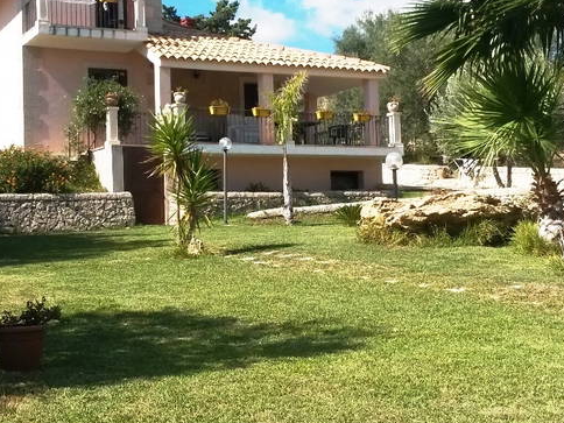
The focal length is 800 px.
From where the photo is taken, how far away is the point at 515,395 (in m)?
4.72

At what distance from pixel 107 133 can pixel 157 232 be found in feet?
11.2

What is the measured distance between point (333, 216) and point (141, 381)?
14.9 m

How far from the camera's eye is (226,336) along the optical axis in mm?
6606

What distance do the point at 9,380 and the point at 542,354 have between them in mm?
3630

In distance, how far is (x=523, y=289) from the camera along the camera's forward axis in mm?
8725

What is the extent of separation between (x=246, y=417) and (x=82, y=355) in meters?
2.05

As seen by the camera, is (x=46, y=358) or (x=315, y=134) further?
(x=315, y=134)

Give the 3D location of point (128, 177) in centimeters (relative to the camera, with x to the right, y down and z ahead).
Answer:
(-382, -84, 1976)

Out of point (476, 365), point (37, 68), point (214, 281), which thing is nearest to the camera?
point (476, 365)

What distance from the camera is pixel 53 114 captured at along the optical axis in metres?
21.4

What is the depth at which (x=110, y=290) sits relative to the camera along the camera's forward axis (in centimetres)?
923

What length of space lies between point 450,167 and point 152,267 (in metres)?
22.5

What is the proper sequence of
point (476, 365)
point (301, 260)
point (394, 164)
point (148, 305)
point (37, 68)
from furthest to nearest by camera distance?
point (37, 68), point (394, 164), point (301, 260), point (148, 305), point (476, 365)

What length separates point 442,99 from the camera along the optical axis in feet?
91.5

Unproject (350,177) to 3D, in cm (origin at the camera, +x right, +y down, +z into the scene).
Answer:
(203, -102, 2414)

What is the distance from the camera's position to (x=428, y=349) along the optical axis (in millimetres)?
5973

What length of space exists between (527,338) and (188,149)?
7024 mm

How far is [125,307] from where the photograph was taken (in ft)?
26.7

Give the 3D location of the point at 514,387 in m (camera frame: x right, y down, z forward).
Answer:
(1.37, 1.04, 4.91)

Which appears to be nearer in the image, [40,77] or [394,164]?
[394,164]

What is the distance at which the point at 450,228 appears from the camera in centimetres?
1415

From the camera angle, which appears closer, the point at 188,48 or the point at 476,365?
the point at 476,365
